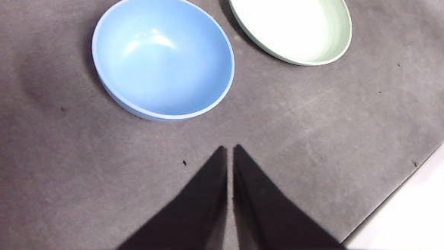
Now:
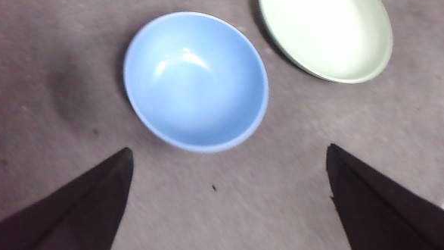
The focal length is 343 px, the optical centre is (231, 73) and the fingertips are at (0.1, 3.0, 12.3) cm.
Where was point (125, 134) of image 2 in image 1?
[94, 112]
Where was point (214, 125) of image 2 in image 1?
[183, 101]
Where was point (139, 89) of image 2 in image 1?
[108, 64]
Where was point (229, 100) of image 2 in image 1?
[197, 78]
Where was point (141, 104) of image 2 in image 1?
[109, 74]
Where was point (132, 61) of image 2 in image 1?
[100, 37]
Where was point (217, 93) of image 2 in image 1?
[186, 72]
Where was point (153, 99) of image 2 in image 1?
[123, 77]
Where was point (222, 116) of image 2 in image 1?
[191, 92]
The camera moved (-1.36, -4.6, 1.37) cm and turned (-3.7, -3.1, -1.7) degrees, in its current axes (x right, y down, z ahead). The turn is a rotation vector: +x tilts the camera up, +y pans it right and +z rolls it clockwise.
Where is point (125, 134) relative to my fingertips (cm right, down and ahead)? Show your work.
Match in image 1: (94, 112)
Lens distortion: small
Corrected for the turn = (94, 112) rotated by (3.7, 3.1, 1.7) degrees = (115, 85)
Disparity in y = 85 - 134 = -49 px
Pixels from centre = 85 - 73 = 12 px
Depth = (focal length * move down - pixels from centre * move ahead) / disparity = (343 * (-4.6) - 12 * 1.37) / (-49) = (-1577.8 - 16.44) / (-49) = -1594.24 / (-49) = 32.5 cm
Right of the camera = (x - centre x) * depth / focal length = (125 - 231) * 32.5 / 343 = -10.0 cm
Down from the camera = (y - centre y) * depth / focal length = (134 - 73) * 32.5 / 343 = 5.8 cm
Offset = (right, down, depth) - fingertips = (-10.0, 5.8, 32.5) - (0.1, 3.0, 12.3) = (-10.1, 2.8, 20.2) cm
Between the fingers? no
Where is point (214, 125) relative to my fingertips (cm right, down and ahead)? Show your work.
Match in image 1: (183, 101)
Lens distortion: small
Corrected for the turn = (183, 101) rotated by (3.7, 3.1, 1.7) degrees = (201, 78)
Disparity in y = 78 - 125 = -47 px
Pixels from centre = 78 - 73 = 5 px
Depth = (focal length * move down - pixels from centre * move ahead) / disparity = (343 * (-4.6) - 5 * 1.37) / (-47) = (-1577.8 - 6.85) / (-47) = -1584.65 / (-47) = 33.7 cm
Right of the camera = (x - centre x) * depth / focal length = (214 - 231) * 33.7 / 343 = -1.7 cm
Down from the camera = (y - centre y) * depth / focal length = (125 - 73) * 33.7 / 343 = 5.1 cm
Offset = (right, down, depth) - fingertips = (-1.7, 5.1, 33.7) - (0.1, 3.0, 12.3) = (-1.8, 2.1, 21.4) cm
Between the fingers? no
